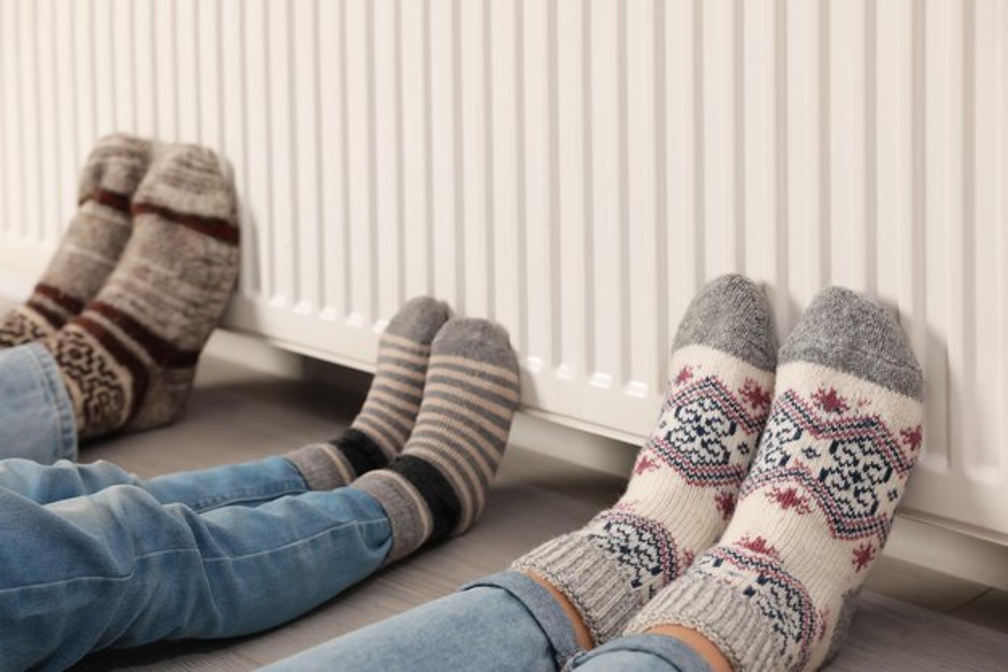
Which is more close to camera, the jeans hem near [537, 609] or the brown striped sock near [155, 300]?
The jeans hem.
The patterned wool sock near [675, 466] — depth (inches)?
About 59.3 in.
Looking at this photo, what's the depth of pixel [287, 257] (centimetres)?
About 191.3 cm.
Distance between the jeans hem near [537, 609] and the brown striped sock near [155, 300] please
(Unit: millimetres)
About 681 mm.
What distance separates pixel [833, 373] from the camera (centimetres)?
About 146.1 cm.
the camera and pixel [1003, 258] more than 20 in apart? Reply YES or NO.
YES.
